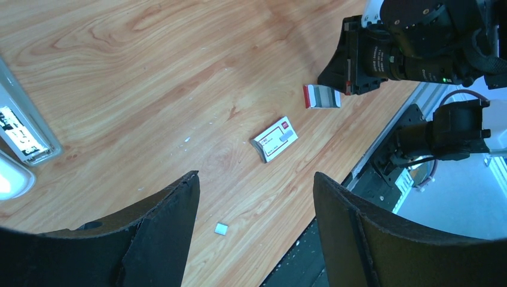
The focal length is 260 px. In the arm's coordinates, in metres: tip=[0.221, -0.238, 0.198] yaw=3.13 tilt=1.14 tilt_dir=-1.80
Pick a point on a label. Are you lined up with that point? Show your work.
Label: pixel (16, 131)
Going straight down, the gripper lands at: (187, 186)
Offset right in the picture ≈ -0.158 m
Offset up in the picture ≈ 0.040 m
Picture right, in the arm's axes = (cos(yaw), sin(yaw)) = (cos(3.13), sin(3.13)) = (-1.000, 0.012)
Picture up, in the arm's axes = (-sin(yaw), cos(yaw)) = (-0.012, -1.000)
Move = offset right * picture right + offset up * picture up = -0.158 * (-1.000, 0.012) + 0.040 * (-0.012, -1.000) = (0.158, -0.042) m
Goal = tip + move = (0.221, -0.238) + (0.158, -0.042) = (0.379, -0.280) m
Distance to move = sqrt(0.158^2 + (-0.042)^2) = 0.163 m
Lined up (within 0.02 m)? 0.163 >= 0.02, so no
